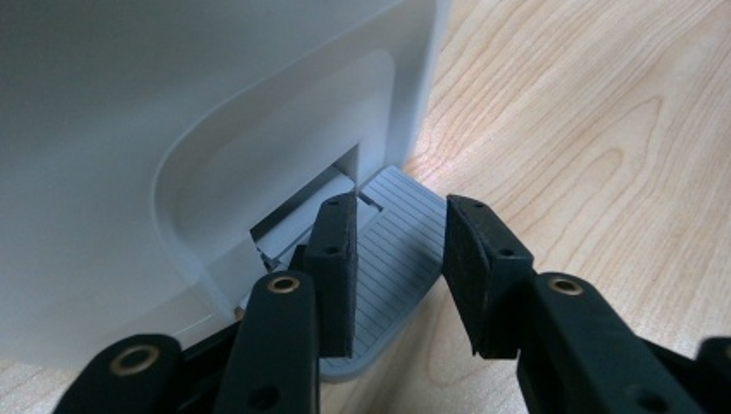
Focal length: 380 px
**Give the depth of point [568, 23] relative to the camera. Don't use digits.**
Eight inches

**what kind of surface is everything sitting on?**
light wood-grain surface

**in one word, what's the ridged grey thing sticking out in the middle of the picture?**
pedal

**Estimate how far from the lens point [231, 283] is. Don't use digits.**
Three inches

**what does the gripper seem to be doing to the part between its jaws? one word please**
grasping

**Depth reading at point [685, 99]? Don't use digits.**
Seven inches

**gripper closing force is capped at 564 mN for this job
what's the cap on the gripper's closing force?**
the closing force is capped at 564 mN.

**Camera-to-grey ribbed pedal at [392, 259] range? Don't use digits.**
Four inches

